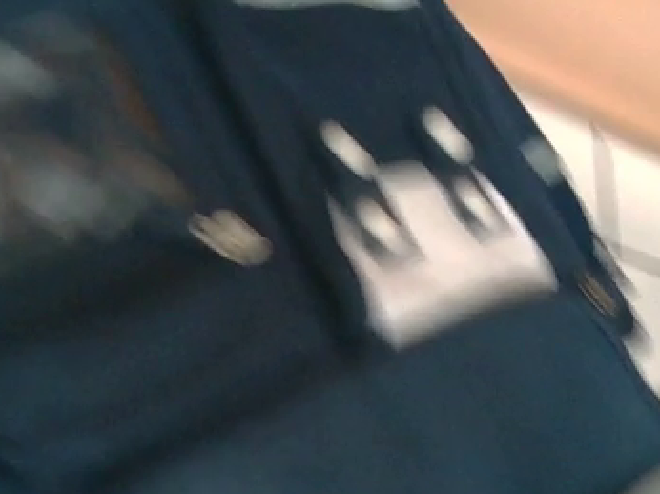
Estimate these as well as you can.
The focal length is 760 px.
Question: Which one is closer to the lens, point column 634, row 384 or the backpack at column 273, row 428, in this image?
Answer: The backpack at column 273, row 428 is nearer the lens.

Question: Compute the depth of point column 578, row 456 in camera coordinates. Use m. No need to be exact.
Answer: I'd say 0.29m.

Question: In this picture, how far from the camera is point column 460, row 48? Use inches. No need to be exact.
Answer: Approximately 15in.

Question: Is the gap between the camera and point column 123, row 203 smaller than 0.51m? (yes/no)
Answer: Yes

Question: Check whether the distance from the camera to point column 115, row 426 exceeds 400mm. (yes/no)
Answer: No

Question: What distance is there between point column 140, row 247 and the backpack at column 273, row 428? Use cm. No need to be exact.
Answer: It comes to 8cm.

